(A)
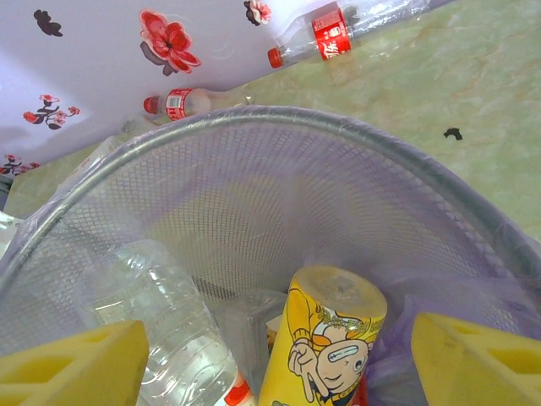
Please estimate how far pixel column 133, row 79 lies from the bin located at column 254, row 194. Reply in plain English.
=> The vector from pixel column 133, row 79 to the bin located at column 254, row 194 has a length of 49.7 cm.
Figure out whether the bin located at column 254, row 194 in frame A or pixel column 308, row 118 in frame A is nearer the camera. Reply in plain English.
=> Out of pixel column 308, row 118 in frame A and the bin located at column 254, row 194 in frame A, closest to the camera is pixel column 308, row 118 in frame A.
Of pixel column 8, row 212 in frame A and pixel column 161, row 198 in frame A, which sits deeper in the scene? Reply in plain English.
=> Of the two, pixel column 8, row 212 in frame A and pixel column 161, row 198 in frame A, the farther is pixel column 8, row 212 in frame A.
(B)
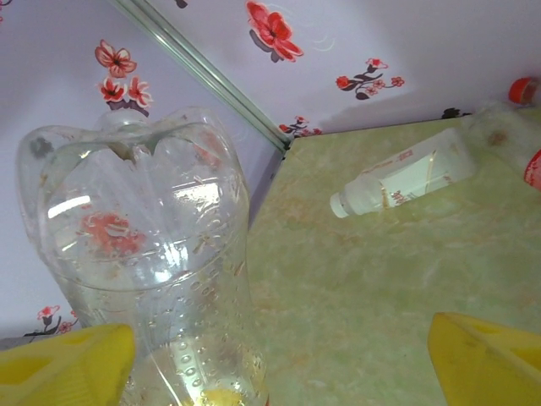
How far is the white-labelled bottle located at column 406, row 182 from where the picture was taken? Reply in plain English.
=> Along the camera's viewing axis, the white-labelled bottle located at column 406, row 182 is 43.8 cm out.
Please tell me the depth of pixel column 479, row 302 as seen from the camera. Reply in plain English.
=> Looking through the camera, pixel column 479, row 302 is about 35.5 cm away.
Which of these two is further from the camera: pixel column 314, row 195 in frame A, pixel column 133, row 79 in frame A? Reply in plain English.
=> Of pixel column 314, row 195 in frame A and pixel column 133, row 79 in frame A, the one farther from the camera is pixel column 133, row 79 in frame A.
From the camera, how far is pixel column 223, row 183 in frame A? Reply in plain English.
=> From the lens, pixel column 223, row 183 in frame A is about 20.6 cm away.
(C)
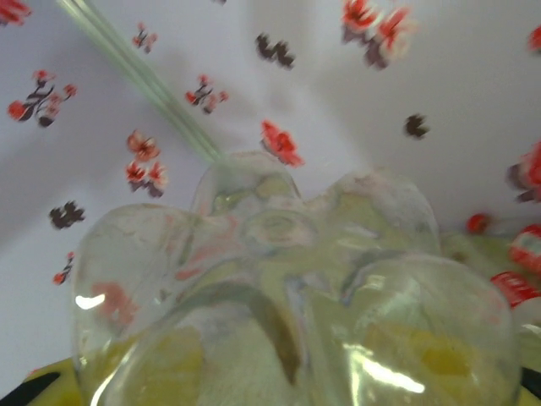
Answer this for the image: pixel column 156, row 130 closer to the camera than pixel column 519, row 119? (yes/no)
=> no
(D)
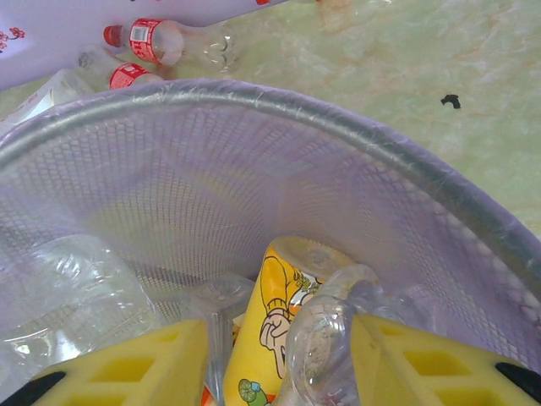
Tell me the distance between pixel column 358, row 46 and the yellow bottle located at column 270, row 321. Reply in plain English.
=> The straight-line distance between pixel column 358, row 46 and the yellow bottle located at column 270, row 321 is 37.0 cm.
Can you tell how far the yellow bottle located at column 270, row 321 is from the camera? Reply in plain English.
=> Along the camera's viewing axis, the yellow bottle located at column 270, row 321 is 20.2 cm out.
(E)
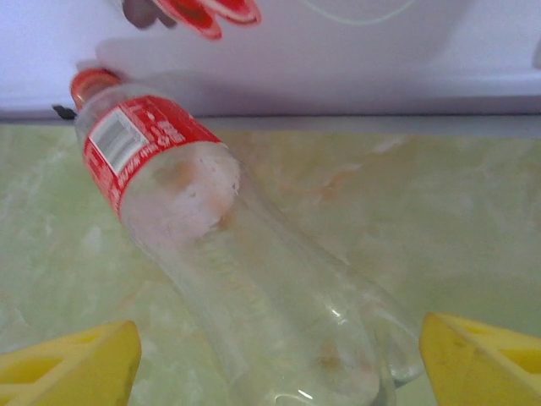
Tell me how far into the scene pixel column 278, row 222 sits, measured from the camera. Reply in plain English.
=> Pixel column 278, row 222 lies at roughly 16.3 cm from the camera.
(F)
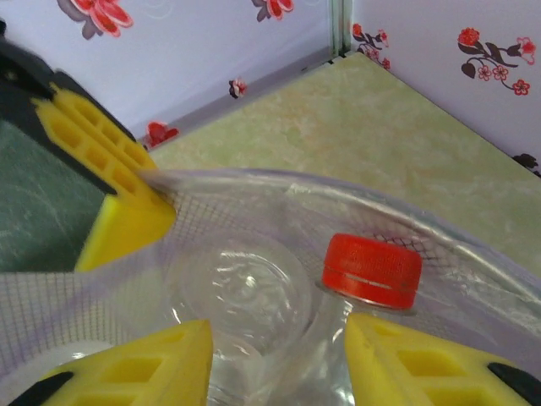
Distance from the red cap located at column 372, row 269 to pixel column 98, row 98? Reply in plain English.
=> Going straight from pixel column 98, row 98 to the red cap located at column 372, row 269 covers 57.2 cm.
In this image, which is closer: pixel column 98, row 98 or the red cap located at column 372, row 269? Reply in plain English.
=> Between pixel column 98, row 98 and the red cap located at column 372, row 269, the one closer to the camera is the red cap located at column 372, row 269.
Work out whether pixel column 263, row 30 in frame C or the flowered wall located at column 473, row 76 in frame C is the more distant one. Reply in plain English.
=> From the camera's viewpoint, the farther of pixel column 263, row 30 in frame C and the flowered wall located at column 473, row 76 in frame C is pixel column 263, row 30 in frame C.
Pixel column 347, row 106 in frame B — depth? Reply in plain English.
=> Measured from the camera, pixel column 347, row 106 in frame B is 61.7 cm away.
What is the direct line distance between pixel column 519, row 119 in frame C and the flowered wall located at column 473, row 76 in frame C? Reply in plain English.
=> Going straight from pixel column 519, row 119 in frame C to the flowered wall located at column 473, row 76 in frame C covers 7.6 cm.
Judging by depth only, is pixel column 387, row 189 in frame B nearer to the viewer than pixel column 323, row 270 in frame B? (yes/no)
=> yes
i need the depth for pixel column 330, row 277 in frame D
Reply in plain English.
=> Pixel column 330, row 277 in frame D sits 19.2 cm from the camera.
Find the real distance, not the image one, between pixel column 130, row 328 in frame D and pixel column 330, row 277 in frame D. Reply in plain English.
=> The 3D distance between pixel column 130, row 328 in frame D and pixel column 330, row 277 in frame D comes to 11.8 cm.
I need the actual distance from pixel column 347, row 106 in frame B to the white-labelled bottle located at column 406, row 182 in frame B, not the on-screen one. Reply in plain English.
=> Measured in 3D, the distance from pixel column 347, row 106 in frame B to the white-labelled bottle located at column 406, row 182 in frame B is 23.8 cm.
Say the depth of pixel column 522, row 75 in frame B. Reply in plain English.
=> The range from the camera to pixel column 522, row 75 in frame B is 41.4 cm.
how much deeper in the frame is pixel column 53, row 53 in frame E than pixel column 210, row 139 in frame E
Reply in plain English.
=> From the camera, pixel column 53, row 53 in frame E is more distant than pixel column 210, row 139 in frame E by 6.9 cm.
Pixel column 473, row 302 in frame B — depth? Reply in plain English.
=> The image puts pixel column 473, row 302 in frame B at a depth of 35.9 cm.
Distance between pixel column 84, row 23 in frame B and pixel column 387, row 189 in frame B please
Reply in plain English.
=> Pixel column 84, row 23 in frame B and pixel column 387, row 189 in frame B sit about 57.4 cm from each other.
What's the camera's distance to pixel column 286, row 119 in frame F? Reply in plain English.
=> Pixel column 286, row 119 in frame F lies at roughly 55.4 cm from the camera.
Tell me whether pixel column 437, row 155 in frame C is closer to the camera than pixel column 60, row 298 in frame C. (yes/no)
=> yes
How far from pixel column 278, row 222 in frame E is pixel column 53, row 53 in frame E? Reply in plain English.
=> The 3D distance between pixel column 53, row 53 in frame E and pixel column 278, row 222 in frame E comes to 18.6 cm.
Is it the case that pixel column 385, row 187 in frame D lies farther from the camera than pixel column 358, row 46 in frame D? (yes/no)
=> no
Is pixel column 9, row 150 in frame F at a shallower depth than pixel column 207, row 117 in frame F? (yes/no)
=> yes
